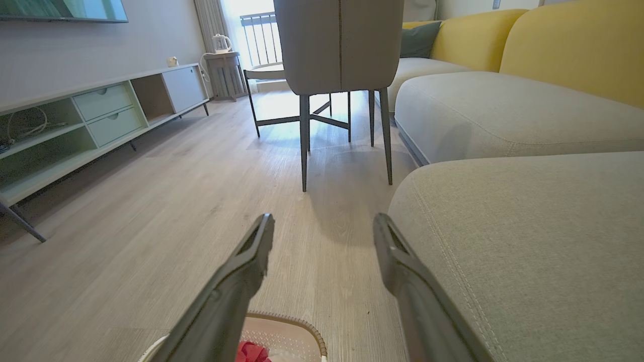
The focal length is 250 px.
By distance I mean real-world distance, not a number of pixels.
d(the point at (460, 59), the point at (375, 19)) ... 1.40 m.
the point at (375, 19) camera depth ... 0.76 m.
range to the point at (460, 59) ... 1.79 m.
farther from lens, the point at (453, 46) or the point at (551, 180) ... The point at (453, 46).
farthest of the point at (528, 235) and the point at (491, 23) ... The point at (491, 23).
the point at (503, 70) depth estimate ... 1.44 m.
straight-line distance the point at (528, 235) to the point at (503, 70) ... 1.61 m.
